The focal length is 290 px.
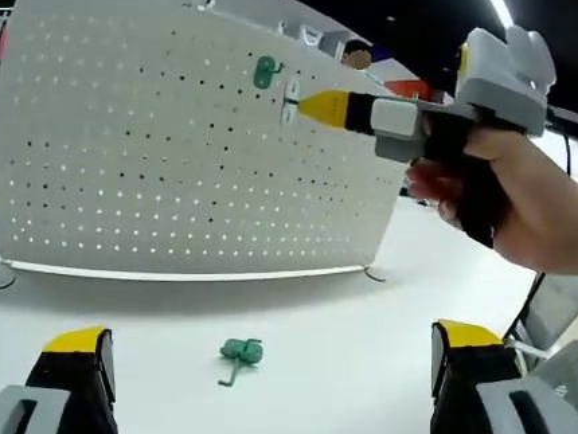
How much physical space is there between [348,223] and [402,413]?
14.05 inches

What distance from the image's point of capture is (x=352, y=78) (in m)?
0.412

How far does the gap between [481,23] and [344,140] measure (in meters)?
3.357

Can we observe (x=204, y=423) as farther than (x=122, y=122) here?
No

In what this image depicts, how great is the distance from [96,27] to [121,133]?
5.39 inches

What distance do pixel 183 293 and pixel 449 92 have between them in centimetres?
507.6

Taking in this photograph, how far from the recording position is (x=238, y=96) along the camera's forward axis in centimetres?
33.7

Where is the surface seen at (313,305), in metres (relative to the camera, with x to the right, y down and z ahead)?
(0.041, 0.143, 0.443)

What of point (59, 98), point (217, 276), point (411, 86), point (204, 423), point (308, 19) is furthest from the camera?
point (411, 86)

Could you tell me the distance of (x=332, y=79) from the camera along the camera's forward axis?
0.396 metres

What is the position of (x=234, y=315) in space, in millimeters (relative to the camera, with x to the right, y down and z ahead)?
(-72, 135, 368)

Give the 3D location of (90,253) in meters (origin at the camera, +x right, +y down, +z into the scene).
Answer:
(-0.265, 0.054, 0.315)

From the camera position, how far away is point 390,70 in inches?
140.83

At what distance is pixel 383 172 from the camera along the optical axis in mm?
535

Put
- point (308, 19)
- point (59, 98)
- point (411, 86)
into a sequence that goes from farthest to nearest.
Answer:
point (411, 86)
point (308, 19)
point (59, 98)

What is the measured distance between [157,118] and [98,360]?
11.71 inches

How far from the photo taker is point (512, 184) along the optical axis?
5.24 inches

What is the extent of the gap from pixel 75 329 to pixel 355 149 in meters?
0.490

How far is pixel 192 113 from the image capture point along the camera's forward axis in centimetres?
31.8

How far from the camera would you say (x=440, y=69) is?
3.394 m

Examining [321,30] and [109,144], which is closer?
[109,144]

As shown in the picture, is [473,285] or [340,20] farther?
[340,20]

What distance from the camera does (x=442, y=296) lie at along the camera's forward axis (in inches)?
22.81
